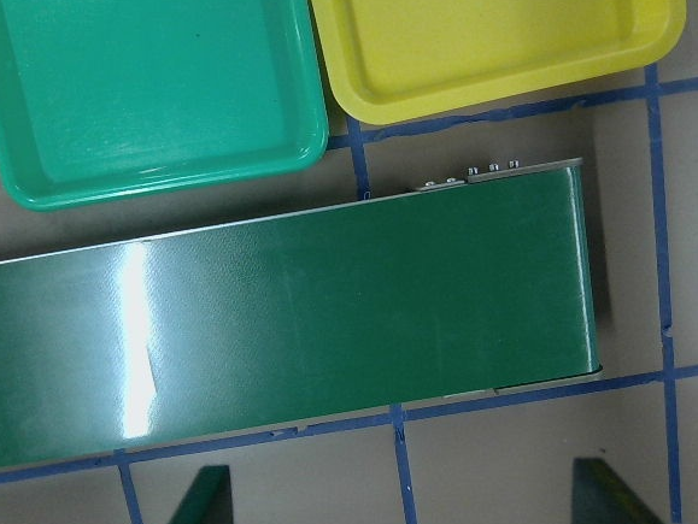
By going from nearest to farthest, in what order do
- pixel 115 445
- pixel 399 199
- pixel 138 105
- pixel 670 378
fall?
pixel 399 199, pixel 115 445, pixel 138 105, pixel 670 378

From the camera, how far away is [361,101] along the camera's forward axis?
1.356ft

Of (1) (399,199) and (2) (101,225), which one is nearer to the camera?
(1) (399,199)

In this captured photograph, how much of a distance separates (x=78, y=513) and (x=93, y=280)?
245 millimetres

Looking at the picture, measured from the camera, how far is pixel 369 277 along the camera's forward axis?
392 millimetres

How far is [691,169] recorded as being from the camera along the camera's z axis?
0.448m

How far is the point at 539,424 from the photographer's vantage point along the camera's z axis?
1.584 ft

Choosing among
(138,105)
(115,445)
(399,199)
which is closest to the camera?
(399,199)

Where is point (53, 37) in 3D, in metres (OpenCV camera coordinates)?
(-0.226, -0.172, 0.434)

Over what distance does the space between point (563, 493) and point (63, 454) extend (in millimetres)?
415

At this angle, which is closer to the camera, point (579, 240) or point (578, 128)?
point (579, 240)

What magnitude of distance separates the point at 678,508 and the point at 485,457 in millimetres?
187

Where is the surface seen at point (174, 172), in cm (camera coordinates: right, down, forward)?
(-13.5, -6.9, 43.7)

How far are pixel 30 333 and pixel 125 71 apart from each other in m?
0.208

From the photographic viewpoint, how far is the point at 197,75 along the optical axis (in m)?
0.438

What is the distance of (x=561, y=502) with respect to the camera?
495 millimetres

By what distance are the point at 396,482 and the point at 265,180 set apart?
11.23 inches

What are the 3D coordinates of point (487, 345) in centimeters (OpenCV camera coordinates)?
(9.9, 5.9, 39.8)

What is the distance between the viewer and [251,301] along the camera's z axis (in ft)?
1.296

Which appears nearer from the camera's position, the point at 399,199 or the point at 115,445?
the point at 399,199

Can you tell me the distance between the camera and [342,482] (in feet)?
1.613

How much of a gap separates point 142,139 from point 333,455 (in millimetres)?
308

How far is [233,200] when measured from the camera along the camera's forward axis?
0.455 metres
